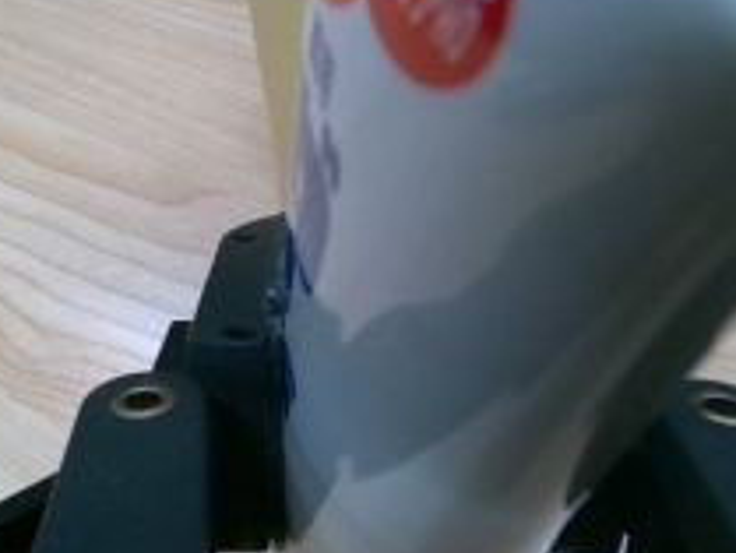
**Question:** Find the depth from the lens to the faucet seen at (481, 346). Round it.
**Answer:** no faucet in this image

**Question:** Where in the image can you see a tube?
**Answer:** (515, 241)

